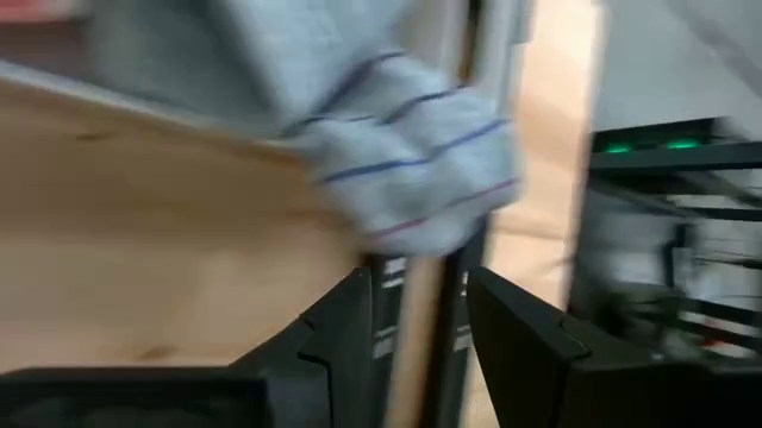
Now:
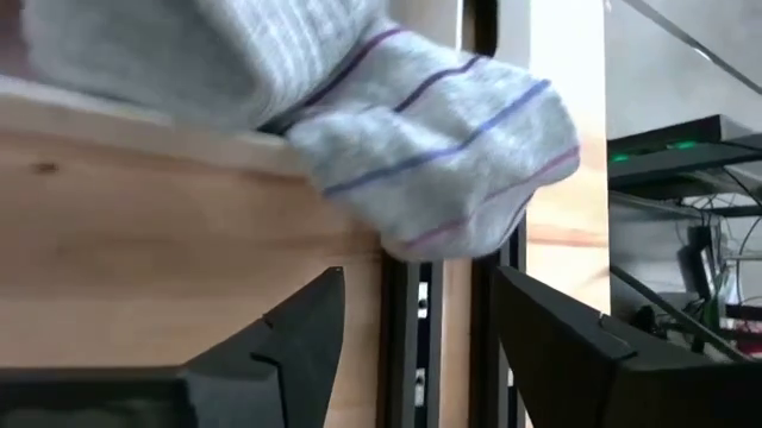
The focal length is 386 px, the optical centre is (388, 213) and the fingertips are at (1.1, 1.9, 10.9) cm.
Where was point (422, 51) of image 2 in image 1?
[410, 76]
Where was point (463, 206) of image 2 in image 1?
[426, 208]
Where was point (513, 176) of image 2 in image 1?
[468, 188]
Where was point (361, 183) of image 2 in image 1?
[346, 179]
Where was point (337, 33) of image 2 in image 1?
[339, 61]
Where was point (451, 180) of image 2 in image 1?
[417, 186]
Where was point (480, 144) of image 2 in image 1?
[442, 161]
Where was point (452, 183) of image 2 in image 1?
[418, 189]
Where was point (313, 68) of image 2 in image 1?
[317, 89]
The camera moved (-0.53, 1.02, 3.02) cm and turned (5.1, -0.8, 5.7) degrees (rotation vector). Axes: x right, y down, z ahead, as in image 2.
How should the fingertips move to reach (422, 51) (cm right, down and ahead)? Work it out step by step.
In image 1: (410, 76)
Lens distortion: small
Corrected for the turn = (410, 76) rotated by (-5.1, 0.8, -5.7) degrees = (403, 112)
Disparity in y = 112 - 51 = 61 px
Pixels from centre = 112 - 213 = -101 px
Depth = (focal length × move down - pixels from centre × move ahead) / disparity = (386 × 1.02 - (-101) × 3.02) / 61 = (393.72 - (-305.02)) / 61 = 698.74 / 61 = 11.5 cm
Right of the camera = (x - centre x) × depth / focal length = (422 - 388) × 11.5 / 386 = 1.0 cm
Down from the camera = (y - centre y) × depth / focal length = (51 - 213) × 11.5 / 386 = -4.8 cm
Offset = (right, down, depth) - fingertips = (1.0, -4.8, 11.5) - (1.1, 1.9, 10.9) = (-0.1, -6.7, 0.6) cm
Is that point where the fingertips would close? no
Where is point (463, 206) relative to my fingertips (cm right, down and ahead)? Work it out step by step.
In image 1: (426, 208)
Lens distortion: small
Corrected for the turn = (426, 208) rotated by (-5.1, 0.8, -5.7) degrees = (433, 238)
Disparity in y = 238 - 206 = 32 px
Pixels from centre = 238 - 213 = 25 px
Depth = (focal length × move down - pixels from centre × move ahead) / disparity = (386 × 1.02 - 25 × 3.02) / 32 = (393.72 - 75.5) / 32 = 318.22 / 32 = 9.9 cm
Right of the camera = (x - centre x) × depth / focal length = (463 - 388) × 9.9 / 386 = 1.9 cm
Down from the camera = (y - centre y) × depth / focal length = (206 - 213) × 9.9 / 386 = -0.2 cm
Offset = (right, down, depth) - fingertips = (1.9, -0.2, 9.9) - (1.1, 1.9, 10.9) = (0.8, -2.1, -1.0) cm
Is that point where the fingertips would close? no
